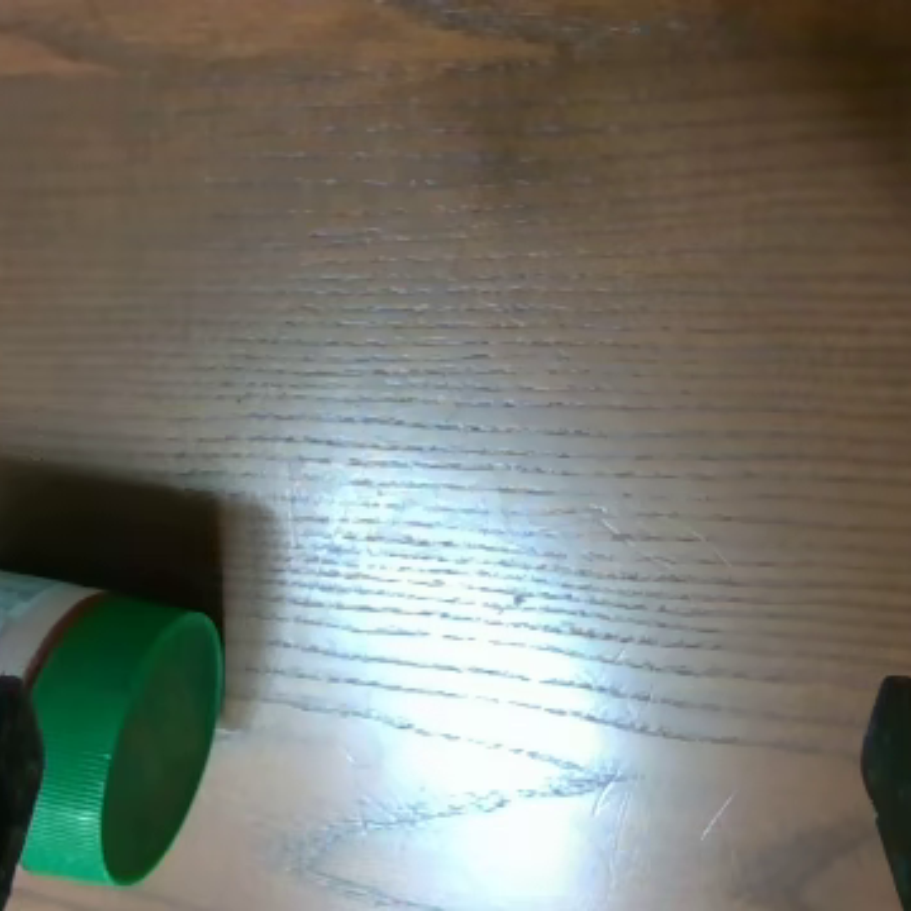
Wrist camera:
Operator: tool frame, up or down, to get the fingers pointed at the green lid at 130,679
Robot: Down
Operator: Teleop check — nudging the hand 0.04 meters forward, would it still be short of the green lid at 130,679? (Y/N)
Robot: Y
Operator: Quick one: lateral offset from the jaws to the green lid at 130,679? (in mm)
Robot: Left 70 millimeters
